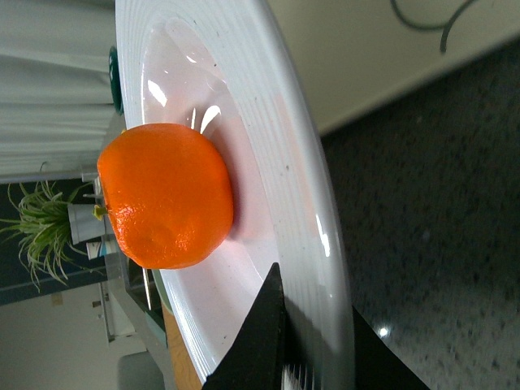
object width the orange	0.054 m
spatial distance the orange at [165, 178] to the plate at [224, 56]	0.073 m
